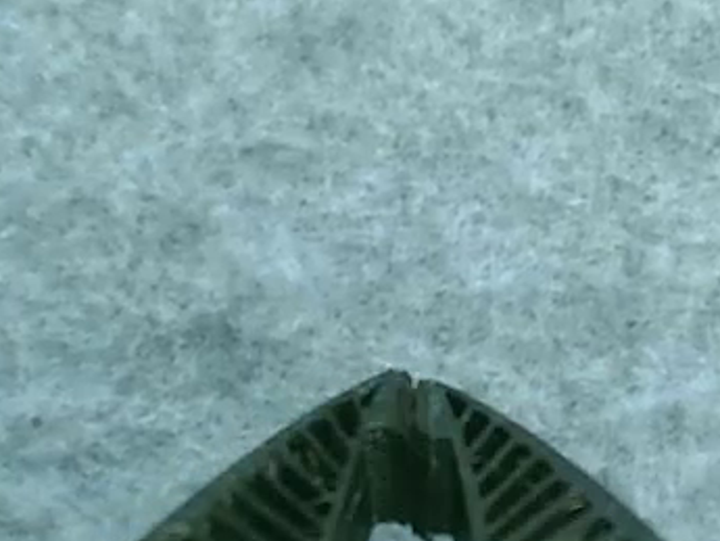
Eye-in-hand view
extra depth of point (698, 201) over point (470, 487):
41 mm.
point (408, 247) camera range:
138 mm.
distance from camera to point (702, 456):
137 mm.
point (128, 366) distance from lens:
133 mm.
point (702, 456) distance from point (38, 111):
107 mm.
